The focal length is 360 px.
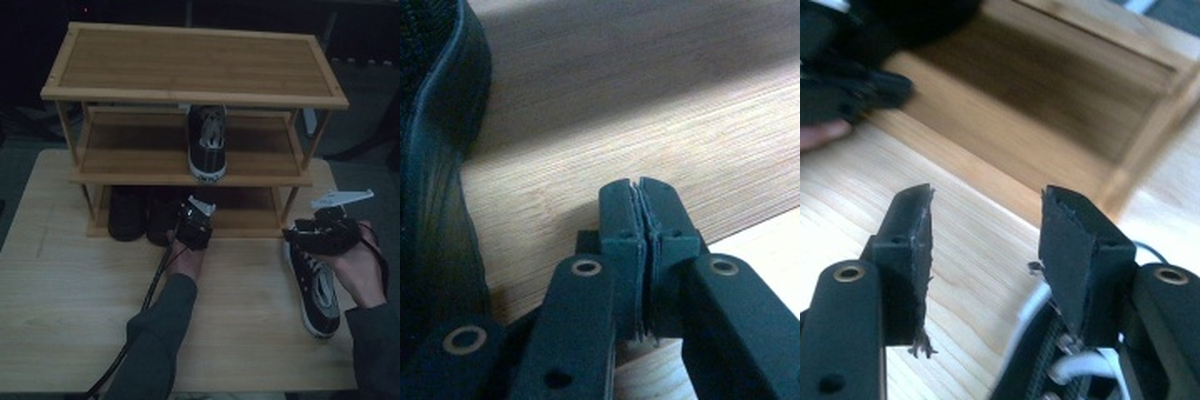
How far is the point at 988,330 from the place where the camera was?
23.4 centimetres

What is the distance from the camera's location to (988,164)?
0.934 ft

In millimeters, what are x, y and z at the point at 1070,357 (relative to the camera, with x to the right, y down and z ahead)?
(33, 75, 179)

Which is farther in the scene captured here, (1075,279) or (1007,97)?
(1007,97)

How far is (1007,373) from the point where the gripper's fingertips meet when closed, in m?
0.103

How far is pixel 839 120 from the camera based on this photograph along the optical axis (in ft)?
0.810

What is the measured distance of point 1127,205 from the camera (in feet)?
0.947

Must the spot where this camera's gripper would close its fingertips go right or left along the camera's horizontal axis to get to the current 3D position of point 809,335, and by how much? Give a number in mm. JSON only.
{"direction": "left", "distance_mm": 22}

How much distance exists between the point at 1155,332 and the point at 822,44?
22.2 cm

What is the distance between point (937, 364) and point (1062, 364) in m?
0.084

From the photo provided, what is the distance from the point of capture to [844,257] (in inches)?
9.59

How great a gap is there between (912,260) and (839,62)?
0.212 m

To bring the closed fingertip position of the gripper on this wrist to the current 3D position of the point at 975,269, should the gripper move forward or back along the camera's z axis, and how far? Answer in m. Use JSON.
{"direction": "forward", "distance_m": 0.139}

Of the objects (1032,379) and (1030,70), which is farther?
(1030,70)

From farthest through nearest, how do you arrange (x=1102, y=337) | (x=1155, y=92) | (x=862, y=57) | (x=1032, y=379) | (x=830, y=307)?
(x=1155, y=92) > (x=862, y=57) > (x=1032, y=379) > (x=1102, y=337) > (x=830, y=307)

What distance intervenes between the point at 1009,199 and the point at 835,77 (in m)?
0.147

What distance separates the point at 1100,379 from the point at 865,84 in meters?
0.232

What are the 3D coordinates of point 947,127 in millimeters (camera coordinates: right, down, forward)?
(-45, -61, 301)

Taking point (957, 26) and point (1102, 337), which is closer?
point (1102, 337)

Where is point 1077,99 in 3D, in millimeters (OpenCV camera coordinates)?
(66, -88, 327)

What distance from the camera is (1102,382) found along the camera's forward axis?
0.175 m

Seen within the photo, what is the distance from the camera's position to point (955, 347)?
227mm

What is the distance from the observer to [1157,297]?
68 millimetres

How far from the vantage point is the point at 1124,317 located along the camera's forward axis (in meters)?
0.080

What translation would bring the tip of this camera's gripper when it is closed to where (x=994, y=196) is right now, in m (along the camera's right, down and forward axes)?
(0.001, -0.010, 0.164)

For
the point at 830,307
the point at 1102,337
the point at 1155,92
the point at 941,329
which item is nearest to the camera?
the point at 830,307
